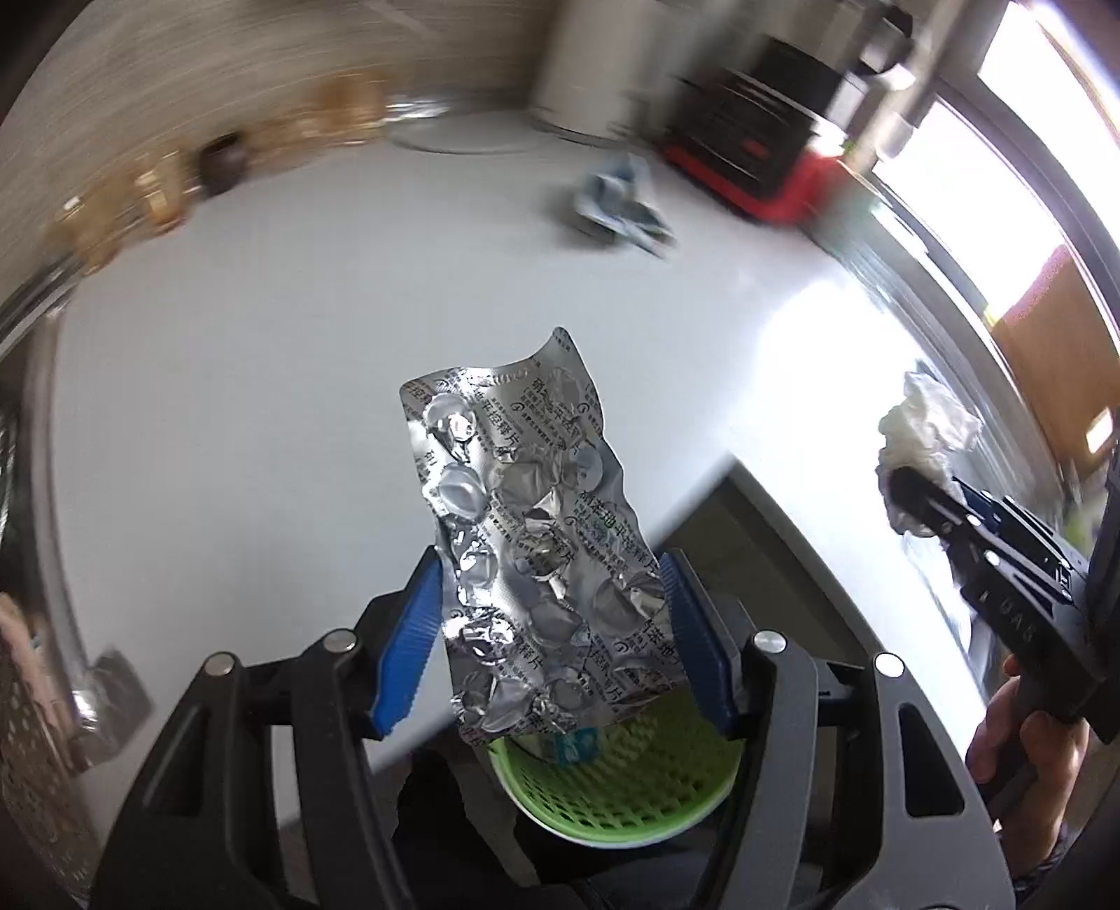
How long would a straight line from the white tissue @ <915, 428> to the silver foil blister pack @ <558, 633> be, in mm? Roughly 187 mm
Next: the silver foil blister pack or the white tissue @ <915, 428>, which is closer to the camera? The silver foil blister pack
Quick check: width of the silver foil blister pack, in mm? Roughly 54 mm
